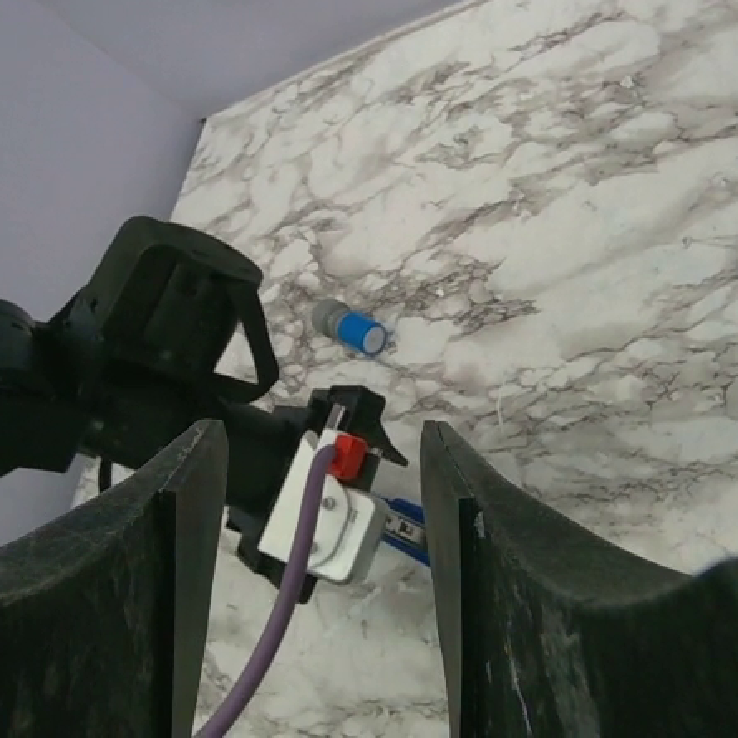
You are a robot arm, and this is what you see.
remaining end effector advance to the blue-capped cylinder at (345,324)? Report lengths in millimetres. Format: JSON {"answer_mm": 305}
